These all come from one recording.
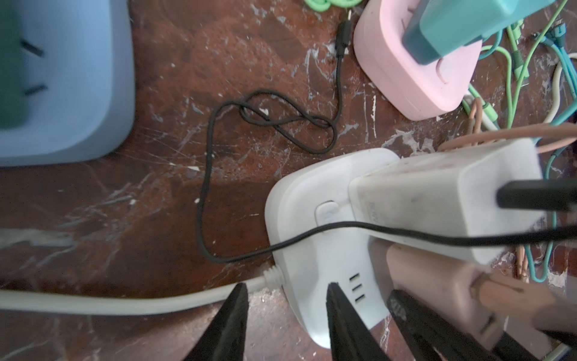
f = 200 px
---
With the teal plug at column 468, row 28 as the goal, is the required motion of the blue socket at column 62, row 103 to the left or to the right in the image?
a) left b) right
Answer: b
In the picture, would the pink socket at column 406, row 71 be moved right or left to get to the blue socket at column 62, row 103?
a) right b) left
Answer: b
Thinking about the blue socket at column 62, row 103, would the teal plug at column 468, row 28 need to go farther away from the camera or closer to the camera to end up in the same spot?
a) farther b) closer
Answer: b
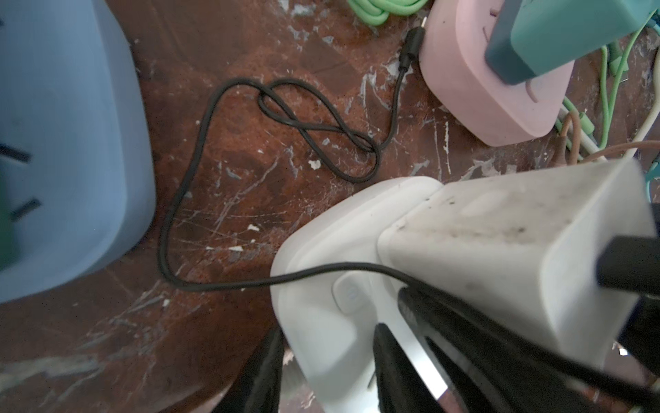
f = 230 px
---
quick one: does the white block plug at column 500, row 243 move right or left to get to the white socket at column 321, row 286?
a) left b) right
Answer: a
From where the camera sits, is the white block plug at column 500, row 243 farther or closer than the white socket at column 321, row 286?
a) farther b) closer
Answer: b
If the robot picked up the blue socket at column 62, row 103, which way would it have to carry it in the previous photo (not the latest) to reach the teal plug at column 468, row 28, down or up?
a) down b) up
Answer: b
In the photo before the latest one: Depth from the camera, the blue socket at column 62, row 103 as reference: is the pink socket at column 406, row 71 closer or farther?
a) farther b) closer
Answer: a
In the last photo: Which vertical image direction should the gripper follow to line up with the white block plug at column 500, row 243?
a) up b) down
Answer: a
